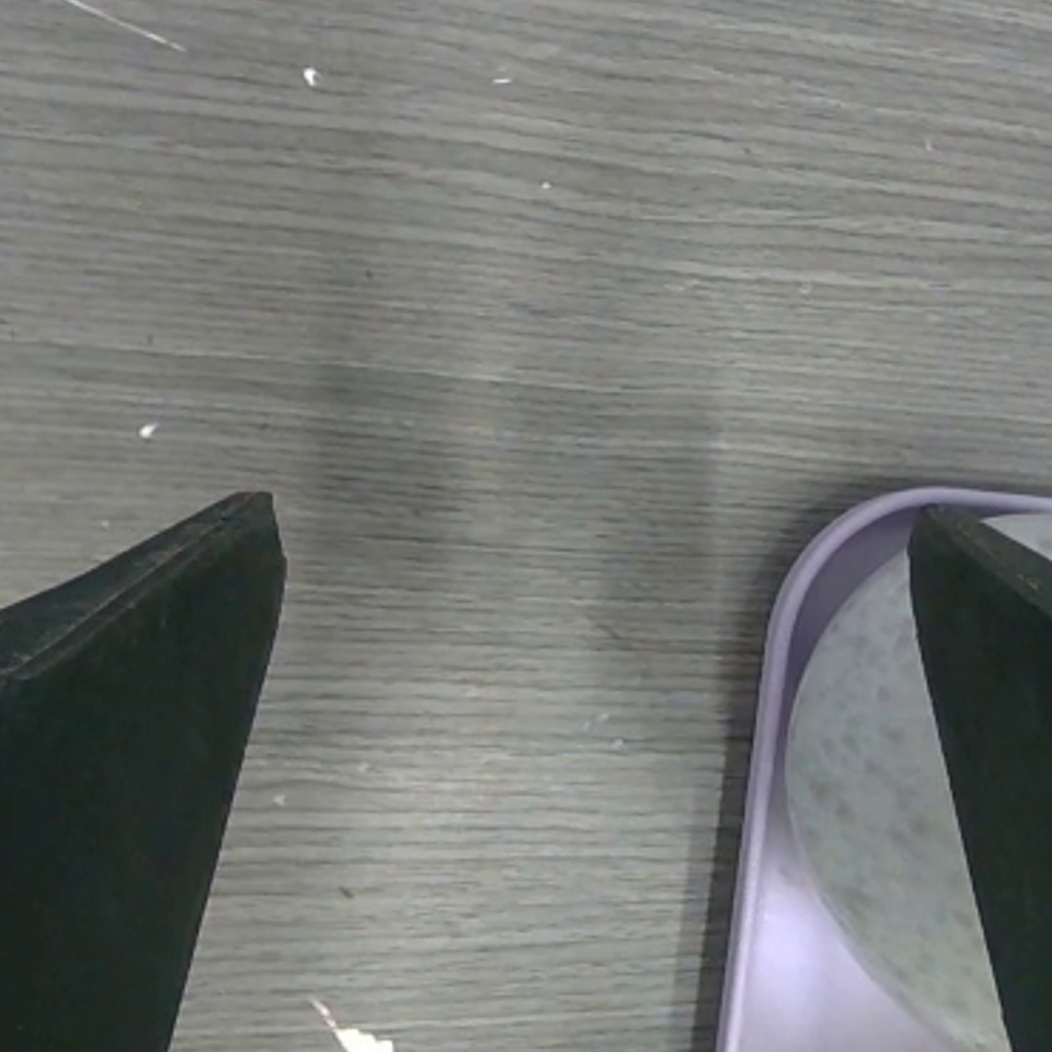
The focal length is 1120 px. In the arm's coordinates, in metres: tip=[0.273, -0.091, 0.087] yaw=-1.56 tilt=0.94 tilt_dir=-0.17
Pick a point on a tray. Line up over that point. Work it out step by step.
Tray: pixel (800, 1005)
Where the gripper would land: (508, 494)
Error right in the image ≈ 0.063 m
Error up in the image ≈ -0.108 m
Image right, in the arm's axes = (cos(yaw), sin(yaw)) = (cos(-1.56), sin(-1.56)) = (0.011, -1.000)
Image up, in the arm's axes = (-sin(yaw), cos(yaw)) = (1.000, 0.011)
Move = error right * image right + error up * image up = 0.063 * (0.011, -1.000) + (-0.108) * (1.000, 0.011) = (-0.107, -0.064) m
Target = tip + move = (0.273, -0.091) + (-0.107, -0.064) = (0.166, -0.155) m
Distance to move = sqrt((-0.107)^2 + (-0.064)^2) = 0.125 m
Lined up before moving (within 0.02 m)? 0.125 >= 0.02, so no
